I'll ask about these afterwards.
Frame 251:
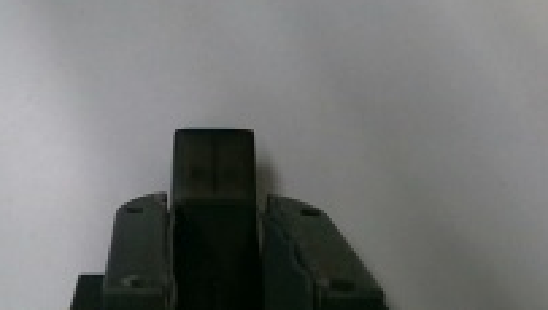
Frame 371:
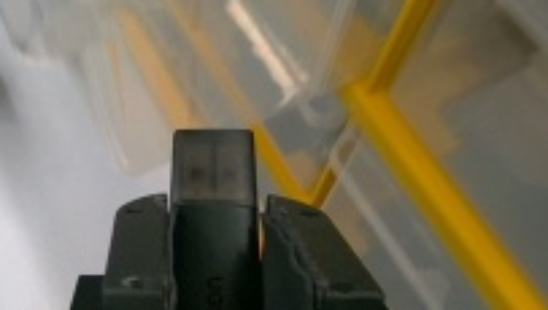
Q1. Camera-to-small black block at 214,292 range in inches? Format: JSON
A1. {"answer_in": 3.4}

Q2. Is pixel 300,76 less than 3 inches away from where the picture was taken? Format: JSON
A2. {"answer": false}

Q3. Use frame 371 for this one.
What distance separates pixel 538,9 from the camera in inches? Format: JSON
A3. {"answer_in": 4.9}

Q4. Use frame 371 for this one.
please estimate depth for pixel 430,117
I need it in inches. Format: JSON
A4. {"answer_in": 7.3}

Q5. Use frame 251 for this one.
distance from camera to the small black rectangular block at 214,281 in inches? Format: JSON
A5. {"answer_in": 3.4}

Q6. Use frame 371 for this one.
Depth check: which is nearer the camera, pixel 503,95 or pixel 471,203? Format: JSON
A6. {"answer": "pixel 503,95"}

